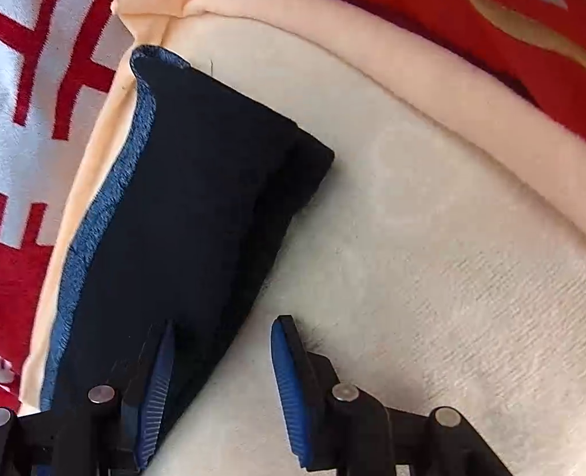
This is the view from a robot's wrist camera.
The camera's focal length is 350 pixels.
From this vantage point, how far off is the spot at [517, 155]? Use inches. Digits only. 3.1
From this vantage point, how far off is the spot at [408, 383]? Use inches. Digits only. 3.8
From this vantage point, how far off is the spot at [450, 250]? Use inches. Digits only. 3.7
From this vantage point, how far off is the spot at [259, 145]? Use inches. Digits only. 4.6
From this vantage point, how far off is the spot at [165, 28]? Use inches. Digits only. 7.9
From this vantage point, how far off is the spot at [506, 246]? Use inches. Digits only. 3.3
